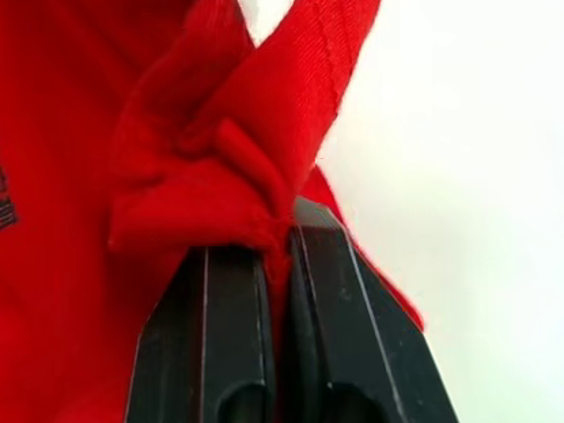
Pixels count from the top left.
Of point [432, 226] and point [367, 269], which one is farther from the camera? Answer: Of point [367, 269] and point [432, 226], the more remote from the camera is point [432, 226].
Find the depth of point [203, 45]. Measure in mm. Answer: The camera depth at point [203, 45] is 83 mm.
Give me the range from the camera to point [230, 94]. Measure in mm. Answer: The range from the camera to point [230, 94] is 77 mm.
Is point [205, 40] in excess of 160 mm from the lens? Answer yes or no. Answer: no
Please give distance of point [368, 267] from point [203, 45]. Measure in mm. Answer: Measured point to point, point [368, 267] and point [203, 45] are 43 mm apart.
